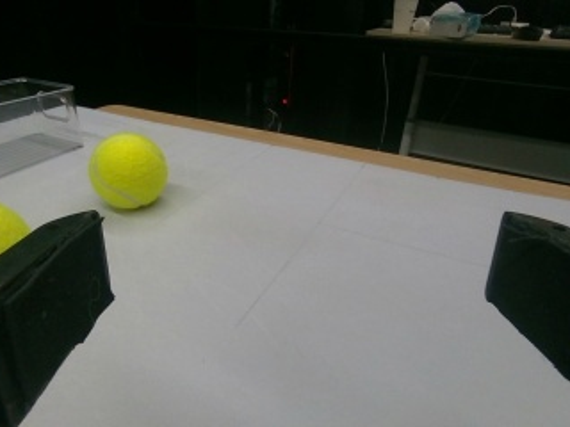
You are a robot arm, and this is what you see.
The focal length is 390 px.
Prompt: Am I right that the tennis ball at (127, 159) is wider than 1.7 in? True or false?
Response: true

Prompt: Checking: how far is the tennis ball at (127, 159) from my camera right now?
Response: It's roughly 12.3 in from the lens.

